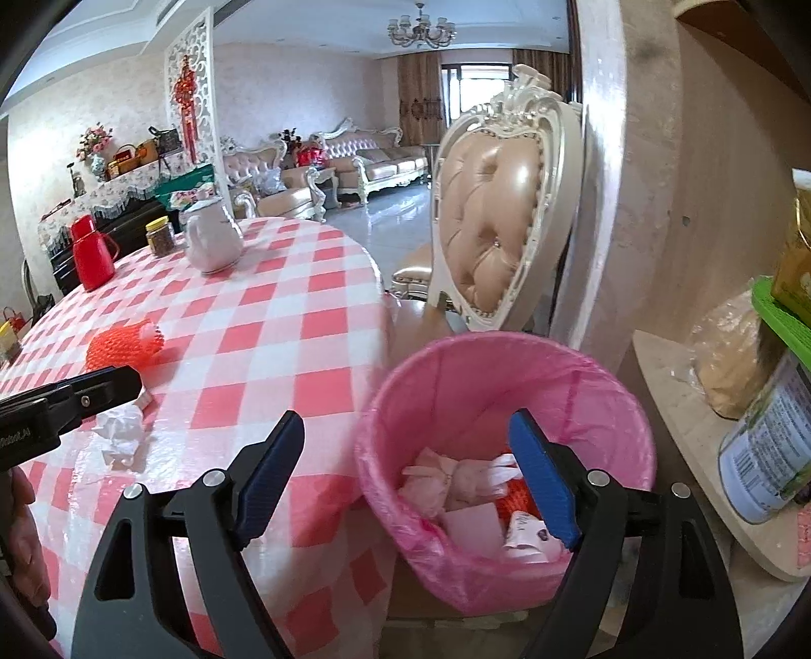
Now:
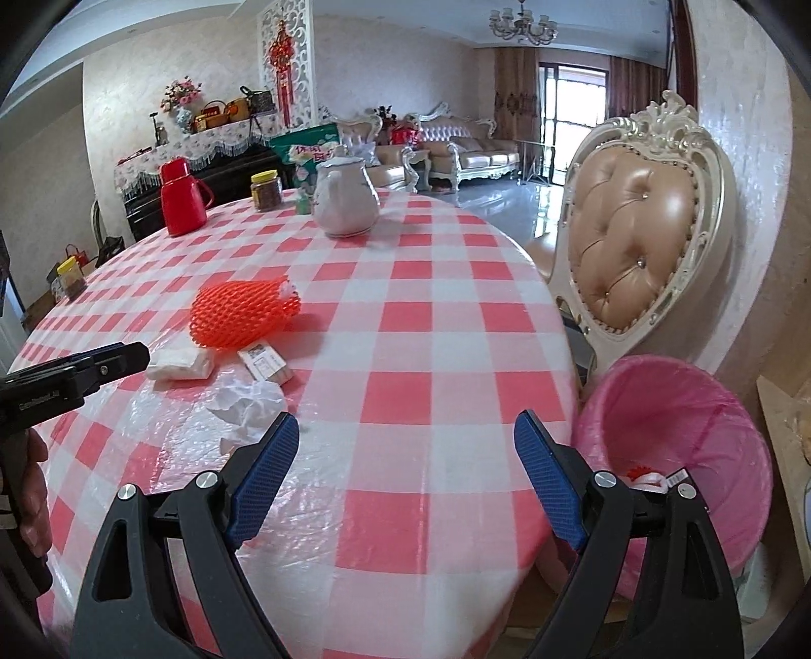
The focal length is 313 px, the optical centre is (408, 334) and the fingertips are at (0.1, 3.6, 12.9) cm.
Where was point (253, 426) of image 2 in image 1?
[118, 438]
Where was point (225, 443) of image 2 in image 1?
[106, 456]
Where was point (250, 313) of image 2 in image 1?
[121, 353]
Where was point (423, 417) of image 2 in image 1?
[232, 419]
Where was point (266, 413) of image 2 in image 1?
[126, 428]
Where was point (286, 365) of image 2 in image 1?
[146, 392]
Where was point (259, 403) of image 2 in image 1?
[121, 421]
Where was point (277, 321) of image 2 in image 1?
[142, 357]
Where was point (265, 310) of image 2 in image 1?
[130, 349]
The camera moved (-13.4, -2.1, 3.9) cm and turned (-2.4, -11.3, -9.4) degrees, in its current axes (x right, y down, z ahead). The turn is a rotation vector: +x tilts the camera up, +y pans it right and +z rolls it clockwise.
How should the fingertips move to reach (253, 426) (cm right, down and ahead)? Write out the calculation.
Same point in image 1: (118, 438)
Lens distortion: too large to triangulate
Estimated depth ≈ 20.3 cm
Right of the camera ≈ -11.4 cm
Down from the camera ≈ 6.8 cm
Offset = (right, down, depth) - fingertips = (-11.4, 6.8, 20.3) - (0.1, 3.6, 12.9) = (-11.5, 3.2, 7.4) cm
Between the fingers? no
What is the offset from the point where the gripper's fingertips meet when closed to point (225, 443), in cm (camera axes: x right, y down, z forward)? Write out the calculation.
Same point in image 1: (106, 456)
Lens distortion: too large to triangulate
Estimated depth ≈ 19.9 cm
Right of the camera ≈ -14.1 cm
Down from the camera ≈ 8.4 cm
Offset = (right, down, depth) - fingertips = (-14.1, 8.4, 19.9) - (0.1, 3.6, 12.9) = (-14.2, 4.8, 7.0) cm
Between the fingers? no
